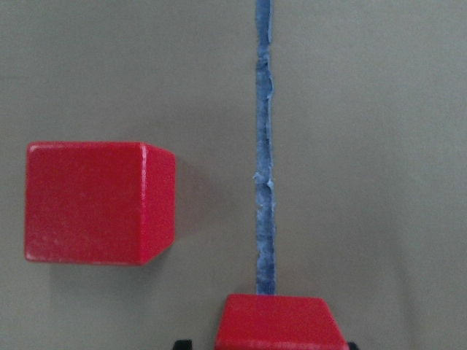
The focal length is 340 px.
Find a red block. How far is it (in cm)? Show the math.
Pixel: (277, 322)
Edges: (220, 321), (336, 321)
Apparent span = 336 − 220 = 116 px
Physical span ≈ 4.9 cm
Depth = focal length × physical span / apparent span = 340 × 4.9 / 116 = 14.4 cm
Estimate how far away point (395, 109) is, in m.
0.173
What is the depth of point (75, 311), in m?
0.183
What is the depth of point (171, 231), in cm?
17.2
